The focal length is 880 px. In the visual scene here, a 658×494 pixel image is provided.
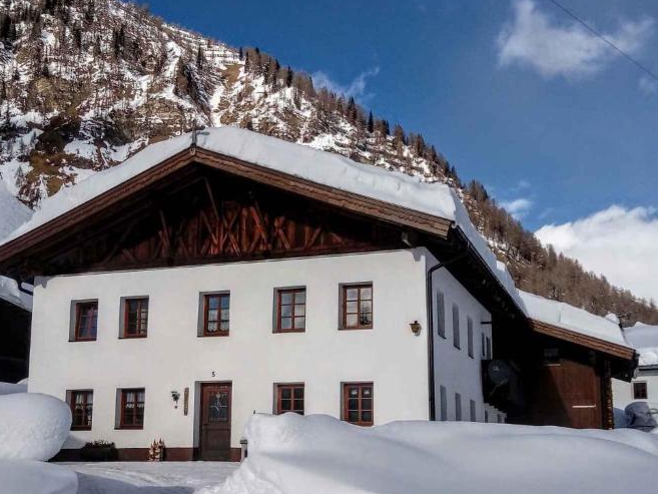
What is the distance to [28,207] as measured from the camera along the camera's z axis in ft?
232

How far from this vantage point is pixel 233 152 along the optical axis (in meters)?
19.5

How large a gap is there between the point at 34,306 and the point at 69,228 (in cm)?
235

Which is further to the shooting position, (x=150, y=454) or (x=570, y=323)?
(x=570, y=323)

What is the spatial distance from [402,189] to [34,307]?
979 cm

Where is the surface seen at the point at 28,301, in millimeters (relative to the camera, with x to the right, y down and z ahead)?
(-11084, 1995, 32544)

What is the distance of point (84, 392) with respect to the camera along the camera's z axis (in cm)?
2065

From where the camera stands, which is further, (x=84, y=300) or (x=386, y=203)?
(x=84, y=300)

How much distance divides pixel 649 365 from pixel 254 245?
22.6m

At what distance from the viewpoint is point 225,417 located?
1945 cm

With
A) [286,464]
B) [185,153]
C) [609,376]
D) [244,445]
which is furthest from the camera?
[609,376]

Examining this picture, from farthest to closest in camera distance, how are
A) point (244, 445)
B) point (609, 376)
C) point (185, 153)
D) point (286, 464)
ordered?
point (609, 376)
point (185, 153)
point (244, 445)
point (286, 464)

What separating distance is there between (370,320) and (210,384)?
3929mm

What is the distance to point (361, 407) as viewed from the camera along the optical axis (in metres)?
18.5

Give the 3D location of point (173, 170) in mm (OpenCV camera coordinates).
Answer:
(-3474, -1703, 19763)

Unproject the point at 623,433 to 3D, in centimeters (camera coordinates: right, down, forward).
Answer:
(389, 246, 1161)

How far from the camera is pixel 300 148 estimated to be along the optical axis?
63.8 feet

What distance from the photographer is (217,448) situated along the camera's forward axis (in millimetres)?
19353

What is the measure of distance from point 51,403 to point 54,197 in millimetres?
14382

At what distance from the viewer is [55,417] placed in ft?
26.4

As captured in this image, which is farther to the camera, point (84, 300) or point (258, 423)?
point (84, 300)

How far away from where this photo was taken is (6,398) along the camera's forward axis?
8127 millimetres

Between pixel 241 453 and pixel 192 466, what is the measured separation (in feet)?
6.07
